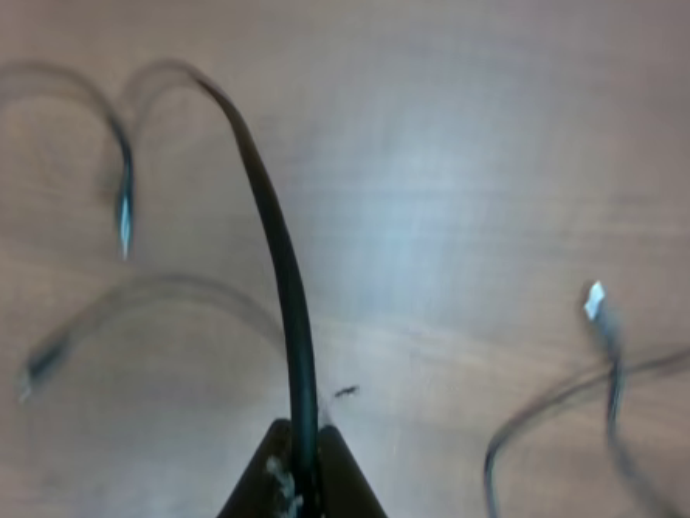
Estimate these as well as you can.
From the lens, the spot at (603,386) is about 39.0 cm away.
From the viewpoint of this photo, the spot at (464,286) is 37.6 cm away.
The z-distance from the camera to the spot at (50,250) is 34.3 cm.
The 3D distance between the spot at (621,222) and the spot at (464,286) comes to 12.7 cm.
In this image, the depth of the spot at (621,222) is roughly 38.6 cm.
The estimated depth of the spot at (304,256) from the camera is 36.2 cm.
